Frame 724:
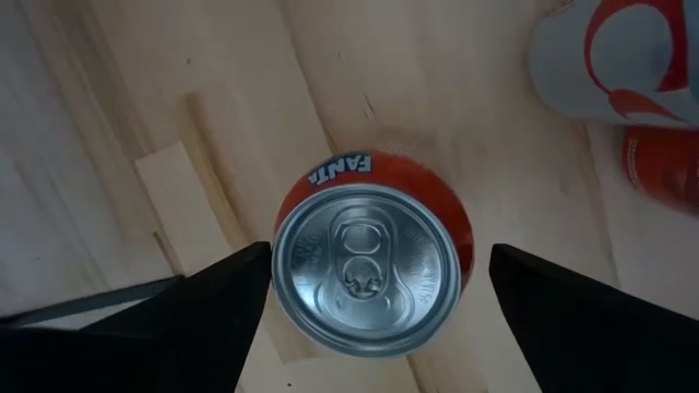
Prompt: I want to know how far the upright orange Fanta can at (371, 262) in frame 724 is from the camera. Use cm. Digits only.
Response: 9.7

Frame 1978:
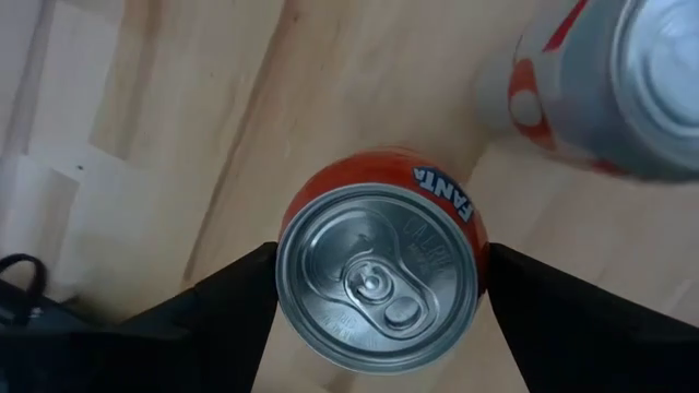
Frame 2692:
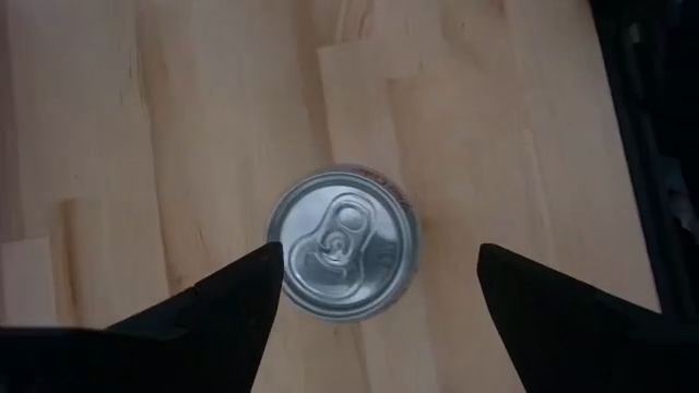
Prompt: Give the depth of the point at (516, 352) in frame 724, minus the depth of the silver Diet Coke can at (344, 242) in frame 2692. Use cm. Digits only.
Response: 10.1

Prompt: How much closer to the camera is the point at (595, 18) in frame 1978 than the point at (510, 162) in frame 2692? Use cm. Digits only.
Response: 16.1

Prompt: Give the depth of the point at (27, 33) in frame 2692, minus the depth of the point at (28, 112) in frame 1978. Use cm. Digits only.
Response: 5.2

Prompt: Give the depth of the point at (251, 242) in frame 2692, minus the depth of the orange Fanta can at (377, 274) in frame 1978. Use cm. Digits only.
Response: 16.3

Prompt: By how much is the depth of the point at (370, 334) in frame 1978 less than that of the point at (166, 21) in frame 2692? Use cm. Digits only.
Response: 17.8

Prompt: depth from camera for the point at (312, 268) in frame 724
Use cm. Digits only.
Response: 10.1

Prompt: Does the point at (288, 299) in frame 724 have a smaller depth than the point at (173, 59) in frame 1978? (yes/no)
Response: Yes

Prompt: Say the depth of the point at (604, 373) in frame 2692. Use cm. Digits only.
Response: 6.1

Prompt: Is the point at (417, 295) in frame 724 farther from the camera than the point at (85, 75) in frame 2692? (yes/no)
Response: No

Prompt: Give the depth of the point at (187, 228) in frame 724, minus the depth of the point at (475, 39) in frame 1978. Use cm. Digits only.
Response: 5.7

